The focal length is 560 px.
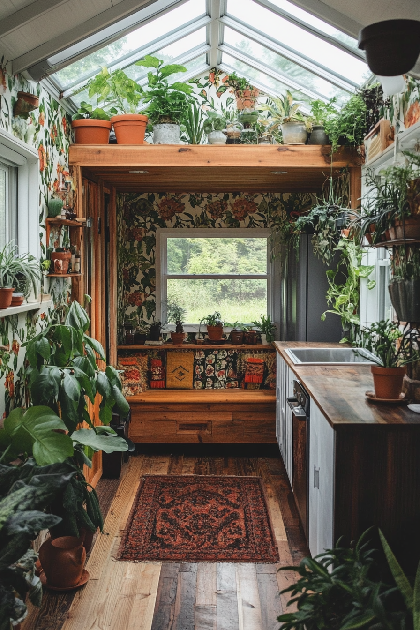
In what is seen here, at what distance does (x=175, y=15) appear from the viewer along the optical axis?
132 inches

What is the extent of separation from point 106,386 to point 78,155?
5.62 feet

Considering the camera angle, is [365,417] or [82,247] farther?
[82,247]

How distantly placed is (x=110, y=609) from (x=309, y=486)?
1.08 metres

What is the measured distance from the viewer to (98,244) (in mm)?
4316

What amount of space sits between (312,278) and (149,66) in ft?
5.97

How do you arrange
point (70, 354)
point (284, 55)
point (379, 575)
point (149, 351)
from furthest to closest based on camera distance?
point (149, 351) → point (284, 55) → point (70, 354) → point (379, 575)

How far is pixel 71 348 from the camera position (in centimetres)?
285

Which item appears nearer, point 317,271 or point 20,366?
point 20,366

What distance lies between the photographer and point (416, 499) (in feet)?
6.96

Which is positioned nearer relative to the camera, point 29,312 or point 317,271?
point 29,312

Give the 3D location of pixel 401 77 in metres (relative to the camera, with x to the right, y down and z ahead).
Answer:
(0.92, -1.14, 2.68)

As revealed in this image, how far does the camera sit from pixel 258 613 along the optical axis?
8.20 feet

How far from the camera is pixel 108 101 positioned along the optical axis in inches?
148

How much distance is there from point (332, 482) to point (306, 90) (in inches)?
114

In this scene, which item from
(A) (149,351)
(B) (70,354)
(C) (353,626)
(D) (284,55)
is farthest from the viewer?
(A) (149,351)

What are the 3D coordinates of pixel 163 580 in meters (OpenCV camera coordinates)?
(-0.23, 1.32, 2.78)

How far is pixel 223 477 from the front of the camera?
13.6ft

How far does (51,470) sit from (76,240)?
189 cm

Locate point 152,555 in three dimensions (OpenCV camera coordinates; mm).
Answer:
(-312, 1296, 3020)

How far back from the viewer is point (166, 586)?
2.72 m

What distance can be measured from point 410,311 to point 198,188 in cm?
291

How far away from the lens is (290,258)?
15.5ft
